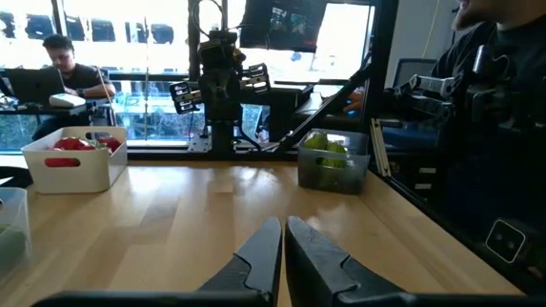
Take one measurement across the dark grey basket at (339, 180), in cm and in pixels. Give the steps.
Physical size ≈ 13.2 cm
Edges: (298, 157), (368, 165)
Apparent size = √((368 − 298)² + (165 − 157)²) = 70 px
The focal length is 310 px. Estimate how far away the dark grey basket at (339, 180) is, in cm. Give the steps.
Depth = focal length × physical size ÷ apparent size = 310 × 13.2 ÷ 70 = 58.5 cm
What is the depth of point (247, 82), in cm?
58.2
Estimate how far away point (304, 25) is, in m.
1.286
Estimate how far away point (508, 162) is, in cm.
49.5
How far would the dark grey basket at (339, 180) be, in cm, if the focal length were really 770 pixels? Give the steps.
Depth = focal length × physical size ÷ apparent size = 770 × 13.2 ÷ 70 = 145.2 cm
